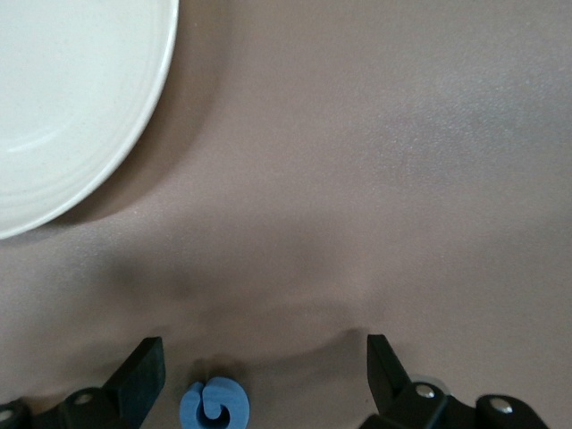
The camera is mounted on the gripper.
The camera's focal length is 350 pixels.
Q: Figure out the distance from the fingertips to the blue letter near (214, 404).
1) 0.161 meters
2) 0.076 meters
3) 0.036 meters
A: 3
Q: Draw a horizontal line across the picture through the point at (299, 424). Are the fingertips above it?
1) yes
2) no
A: 1
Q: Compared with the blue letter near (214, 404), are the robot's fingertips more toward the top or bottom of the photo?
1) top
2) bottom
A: 1
